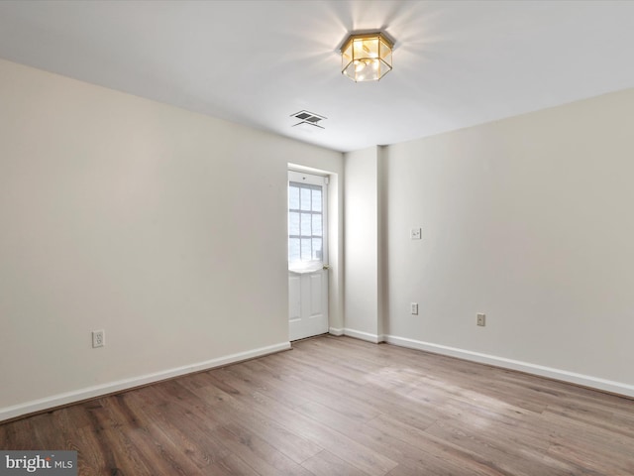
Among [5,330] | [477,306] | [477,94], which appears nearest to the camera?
[5,330]

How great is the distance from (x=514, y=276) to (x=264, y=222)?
2.42m

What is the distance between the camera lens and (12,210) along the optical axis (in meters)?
2.26

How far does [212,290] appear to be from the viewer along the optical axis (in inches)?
126

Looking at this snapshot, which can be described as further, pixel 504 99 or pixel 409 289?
pixel 409 289

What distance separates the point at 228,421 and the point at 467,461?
4.61 ft

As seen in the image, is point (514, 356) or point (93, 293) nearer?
point (93, 293)

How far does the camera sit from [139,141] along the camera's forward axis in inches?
110

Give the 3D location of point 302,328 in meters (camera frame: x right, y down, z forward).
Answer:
(-0.17, 1.09, 4.20)

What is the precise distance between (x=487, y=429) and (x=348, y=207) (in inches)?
111

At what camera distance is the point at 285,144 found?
3.81 m

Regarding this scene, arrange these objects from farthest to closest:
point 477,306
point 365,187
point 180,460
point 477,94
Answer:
point 365,187, point 477,306, point 477,94, point 180,460

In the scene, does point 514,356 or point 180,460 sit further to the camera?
point 514,356

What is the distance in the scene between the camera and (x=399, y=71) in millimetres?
2354

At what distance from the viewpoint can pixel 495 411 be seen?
93.1 inches

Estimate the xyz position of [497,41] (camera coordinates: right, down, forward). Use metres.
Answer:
(1.03, -1.12, 1.99)

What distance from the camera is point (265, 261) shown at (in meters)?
3.62

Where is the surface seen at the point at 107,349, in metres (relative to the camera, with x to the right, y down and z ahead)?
(-1.56, 0.83, 2.61)

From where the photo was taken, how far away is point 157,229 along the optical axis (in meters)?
2.88

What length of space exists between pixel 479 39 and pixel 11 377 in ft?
11.5

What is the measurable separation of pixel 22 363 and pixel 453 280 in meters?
3.57

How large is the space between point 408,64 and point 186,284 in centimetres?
243

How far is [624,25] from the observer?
1.85 meters
